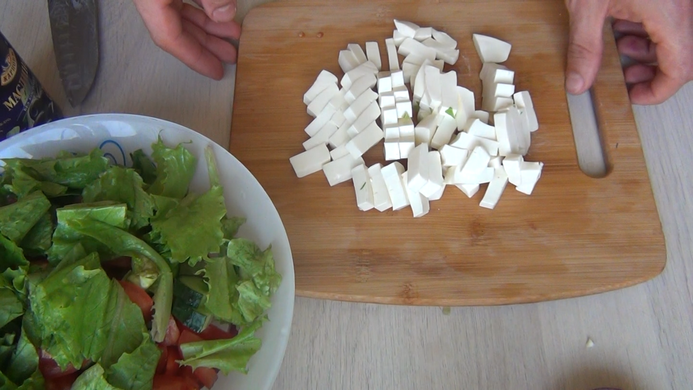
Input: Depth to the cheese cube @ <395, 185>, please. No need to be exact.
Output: Maybe 472 millimeters.
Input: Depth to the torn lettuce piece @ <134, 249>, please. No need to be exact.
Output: Maybe 376 millimeters.
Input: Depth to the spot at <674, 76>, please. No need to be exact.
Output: Maybe 505 millimeters.
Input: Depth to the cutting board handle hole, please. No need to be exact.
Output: Maybe 517 millimeters.
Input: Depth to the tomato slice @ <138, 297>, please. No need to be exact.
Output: Maybe 368 millimeters.
